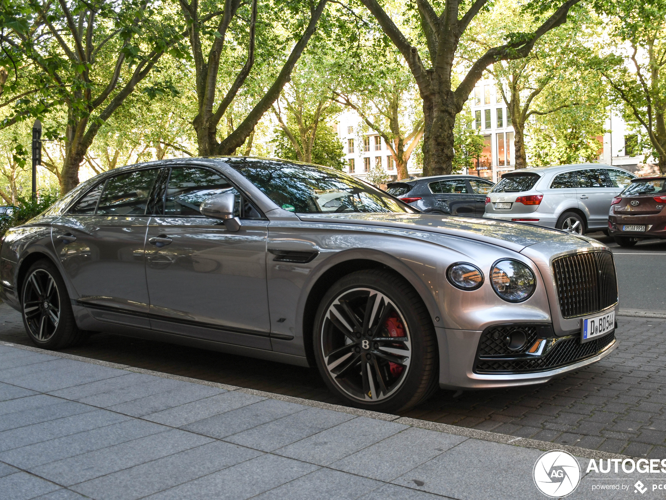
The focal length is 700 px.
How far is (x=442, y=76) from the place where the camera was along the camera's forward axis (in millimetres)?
18209

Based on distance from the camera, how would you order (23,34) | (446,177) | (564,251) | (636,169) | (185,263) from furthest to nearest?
(636,169)
(446,177)
(23,34)
(185,263)
(564,251)

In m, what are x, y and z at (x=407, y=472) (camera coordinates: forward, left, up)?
(2.72, -0.29, -0.86)

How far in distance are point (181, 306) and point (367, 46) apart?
80.5ft

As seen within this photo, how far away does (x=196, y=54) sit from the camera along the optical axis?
1617 cm

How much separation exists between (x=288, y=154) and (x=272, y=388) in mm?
49055

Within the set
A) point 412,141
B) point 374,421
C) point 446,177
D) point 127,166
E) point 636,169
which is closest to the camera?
point 374,421

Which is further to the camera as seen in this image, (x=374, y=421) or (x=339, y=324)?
(x=339, y=324)

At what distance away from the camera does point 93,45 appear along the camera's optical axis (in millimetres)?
24796

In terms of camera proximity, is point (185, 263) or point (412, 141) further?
point (412, 141)

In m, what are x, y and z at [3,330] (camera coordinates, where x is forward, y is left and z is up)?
(7.55, 3.53, -0.86)

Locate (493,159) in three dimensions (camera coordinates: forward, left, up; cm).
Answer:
(7706, -1761, 995)

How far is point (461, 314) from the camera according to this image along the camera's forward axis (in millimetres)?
3609

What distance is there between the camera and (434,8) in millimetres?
24066

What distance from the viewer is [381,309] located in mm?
3858

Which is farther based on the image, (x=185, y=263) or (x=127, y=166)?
(x=127, y=166)

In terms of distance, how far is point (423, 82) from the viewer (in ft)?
60.9

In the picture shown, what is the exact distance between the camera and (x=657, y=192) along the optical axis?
44.8 ft

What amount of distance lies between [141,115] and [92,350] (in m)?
33.9

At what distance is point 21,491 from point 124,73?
26862 mm

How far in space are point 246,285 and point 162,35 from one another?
316 inches

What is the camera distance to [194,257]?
4.78 m

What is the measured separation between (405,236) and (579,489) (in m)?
1.74
